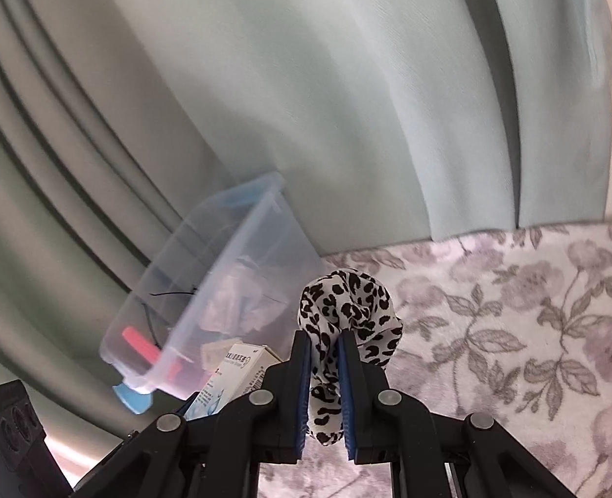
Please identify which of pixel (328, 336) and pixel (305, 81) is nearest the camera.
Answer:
pixel (328, 336)
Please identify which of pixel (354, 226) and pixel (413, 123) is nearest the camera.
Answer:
pixel (413, 123)
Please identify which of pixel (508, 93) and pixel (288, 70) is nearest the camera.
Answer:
pixel (508, 93)
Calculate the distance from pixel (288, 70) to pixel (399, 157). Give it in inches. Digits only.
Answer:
5.8
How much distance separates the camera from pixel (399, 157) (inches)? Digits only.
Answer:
11.9
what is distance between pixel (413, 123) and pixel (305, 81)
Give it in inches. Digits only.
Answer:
4.4
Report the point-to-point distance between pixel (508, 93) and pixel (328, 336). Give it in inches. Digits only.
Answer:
9.7
